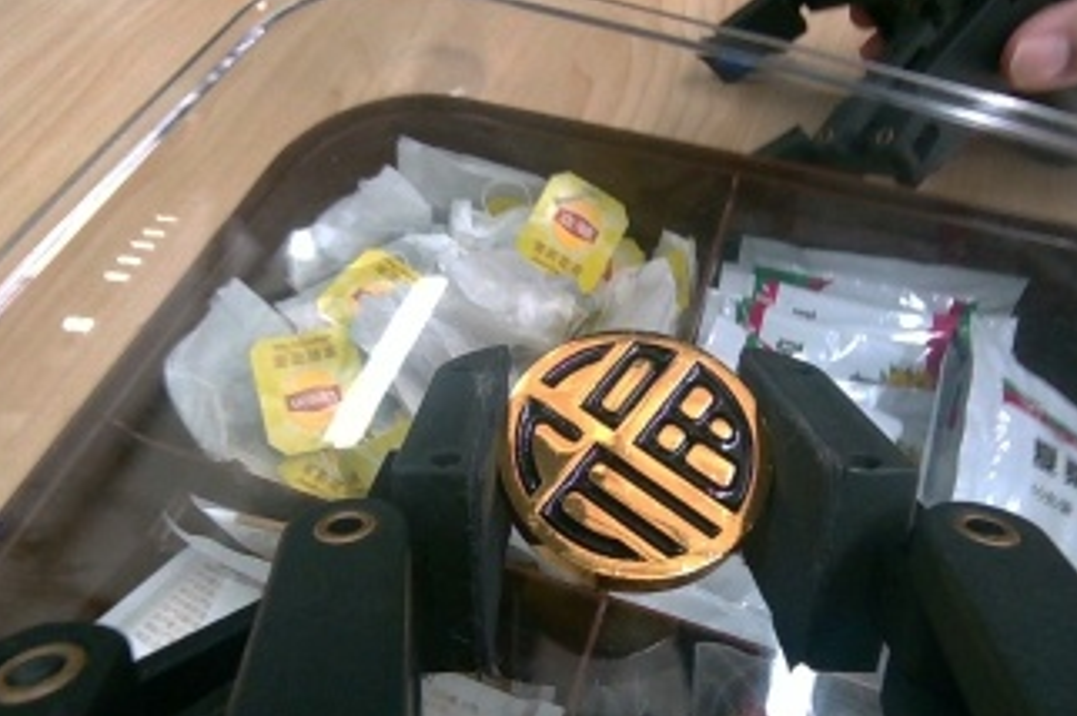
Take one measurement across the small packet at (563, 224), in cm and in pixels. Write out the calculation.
Physical size ≈ 2.6 cm
Endpoints: (537, 210), (610, 250)
Size in pixels = sqrt((610 - 537)^2 + (250 - 210)^2) = 83 px
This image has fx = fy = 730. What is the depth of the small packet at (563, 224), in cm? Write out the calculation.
Depth = focal length * physical size / size in pixels = 730 * 2.6 / 83 = 22.9 cm
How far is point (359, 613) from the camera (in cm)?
6.0
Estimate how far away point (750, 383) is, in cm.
10.1
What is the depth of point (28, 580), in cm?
16.0
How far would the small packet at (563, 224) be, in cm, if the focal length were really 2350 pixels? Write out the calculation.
Depth = focal length * physical size / size in pixels = 2350 * 2.6 / 83 = 73.6 cm
